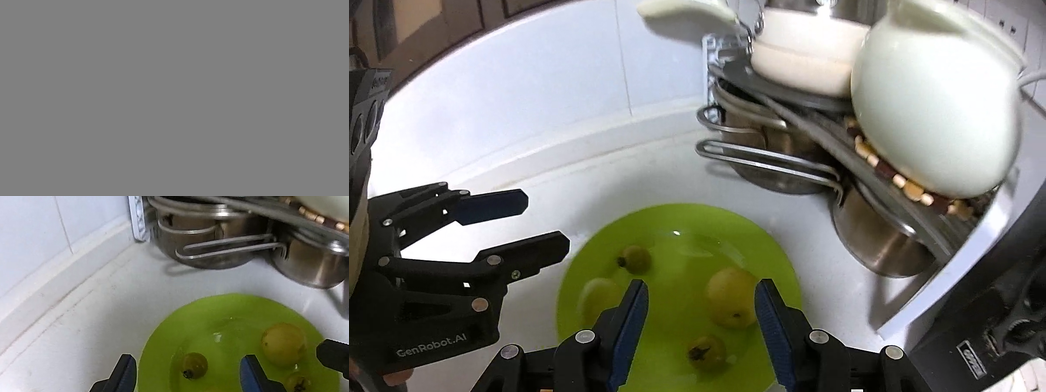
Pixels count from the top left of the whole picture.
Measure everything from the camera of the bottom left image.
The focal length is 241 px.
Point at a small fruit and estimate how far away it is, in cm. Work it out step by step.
Pixel: (195, 365)
Edge pixels: (181, 365), (207, 365)
Size in pixels = 207 - 181 = 26 px
Actual size ≈ 2.6 cm
Depth = focal length × actual size / size in pixels = 241 × 2.6 / 26 = 24.1 cm
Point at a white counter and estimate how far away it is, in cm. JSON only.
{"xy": [35, 346], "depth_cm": 27.6}
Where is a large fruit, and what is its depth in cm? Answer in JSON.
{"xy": [283, 344], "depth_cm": 22.8}
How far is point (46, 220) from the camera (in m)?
0.280
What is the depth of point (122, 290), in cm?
35.1
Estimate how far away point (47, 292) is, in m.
0.310
